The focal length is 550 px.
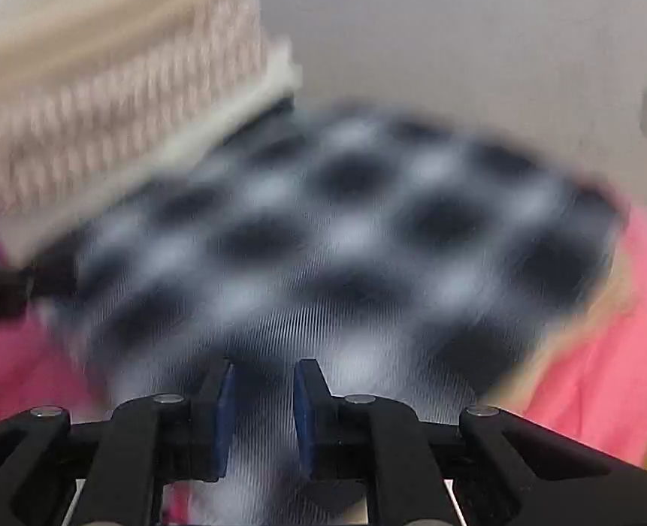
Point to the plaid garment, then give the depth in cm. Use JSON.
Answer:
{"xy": [347, 237], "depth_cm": 22.3}

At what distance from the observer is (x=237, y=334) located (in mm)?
190

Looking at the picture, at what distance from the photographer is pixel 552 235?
0.218m

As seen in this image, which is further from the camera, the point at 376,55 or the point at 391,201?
the point at 376,55

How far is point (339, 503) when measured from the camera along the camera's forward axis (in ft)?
0.496

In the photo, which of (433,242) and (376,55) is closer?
(433,242)

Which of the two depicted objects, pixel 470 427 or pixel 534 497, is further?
pixel 470 427

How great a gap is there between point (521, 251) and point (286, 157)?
0.421ft

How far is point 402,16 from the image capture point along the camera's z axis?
1.192 metres

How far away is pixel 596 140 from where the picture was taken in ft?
3.254

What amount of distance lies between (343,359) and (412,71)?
1.199m

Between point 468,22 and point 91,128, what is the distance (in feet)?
3.232

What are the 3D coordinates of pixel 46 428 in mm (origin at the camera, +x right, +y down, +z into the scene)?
(-43, 27, 79)

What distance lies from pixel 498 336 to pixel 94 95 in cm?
25.7

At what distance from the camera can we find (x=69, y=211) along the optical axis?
0.305 m

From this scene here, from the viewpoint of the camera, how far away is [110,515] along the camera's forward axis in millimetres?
59

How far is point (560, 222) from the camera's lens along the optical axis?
222mm

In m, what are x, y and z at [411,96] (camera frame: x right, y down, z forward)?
(0.217, -0.397, 1.302)
